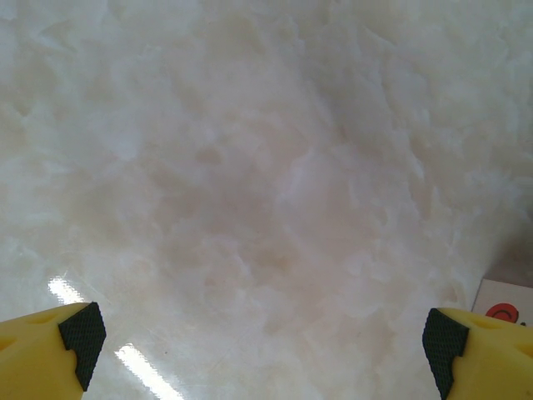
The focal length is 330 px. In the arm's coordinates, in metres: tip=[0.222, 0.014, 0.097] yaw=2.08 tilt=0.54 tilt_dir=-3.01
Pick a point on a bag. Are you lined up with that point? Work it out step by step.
Bag: at (504, 303)
Spot straight below the gripper: (228, 272)
Error right in the picture ≈ 0.155 m
Error up in the picture ≈ -0.019 m
Picture right, in the arm's axes = (cos(yaw), sin(yaw)) = (cos(2.08), sin(2.08)) = (-0.487, 0.873)
Picture up, in the arm's axes = (-sin(yaw), cos(yaw)) = (-0.873, -0.487)
Move = error right × picture right + error up × picture up = 0.155 × (-0.487, 0.873) + (-0.019) × (-0.873, -0.487) = (-0.059, 0.145) m
New position = tip + move = (0.222, 0.014) + (-0.059, 0.145) = (0.163, 0.159) m
Distance to move = √((-0.059)² + 0.145²) = 0.157 m
Lined up (within 0.02 m)? 0.157 ≥ 0.02, so no
